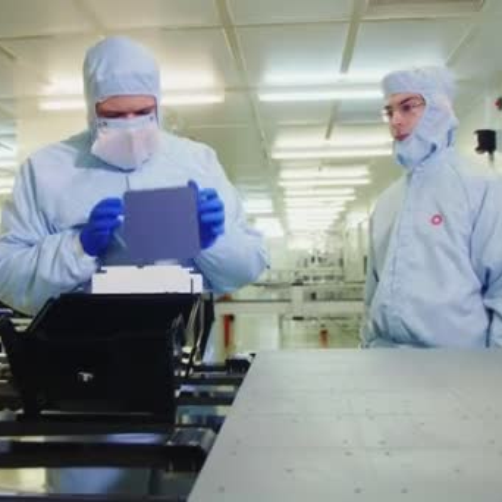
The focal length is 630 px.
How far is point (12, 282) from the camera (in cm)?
131.7
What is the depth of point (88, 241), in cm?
126.2
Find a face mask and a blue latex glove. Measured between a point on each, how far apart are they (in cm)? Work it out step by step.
Face mask: pixel (126, 141), depth ~ 137.9 cm
Blue latex glove: pixel (209, 215), depth ~ 125.8 cm
Difference in the image plane ~ 24.9 cm
Depth difference = 137.9 - 125.8 = 12.1 cm
Total distance = sqrt(difference in the image plane**2 + depth difference**2) = sqrt(24.9**2 + 12.1**2) = 27.7 cm
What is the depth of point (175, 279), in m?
1.100
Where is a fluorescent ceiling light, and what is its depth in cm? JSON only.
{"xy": [165, 102], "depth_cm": 412.2}
